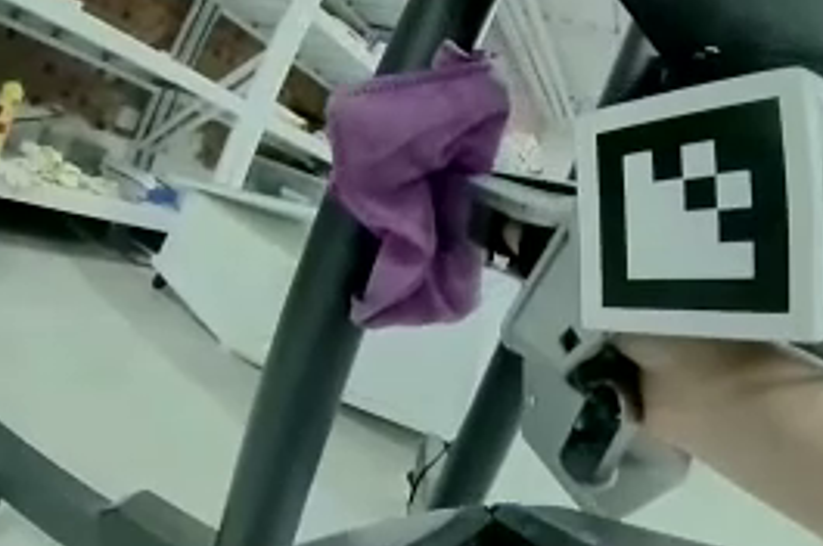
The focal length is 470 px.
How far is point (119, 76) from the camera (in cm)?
147.3
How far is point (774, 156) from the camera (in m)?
0.096
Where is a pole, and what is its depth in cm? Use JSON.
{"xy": [336, 311], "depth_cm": 24.8}
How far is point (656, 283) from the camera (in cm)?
11.8
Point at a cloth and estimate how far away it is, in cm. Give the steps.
Location: (414, 184)
Edge pixels: (417, 69), (417, 324)
Apparent size = 324 - 69 = 255 px
Physical size ~ 13.1 cm
Distance = focal length * physical size / apparent size = 470 * 13.1 / 255 = 24.1 cm
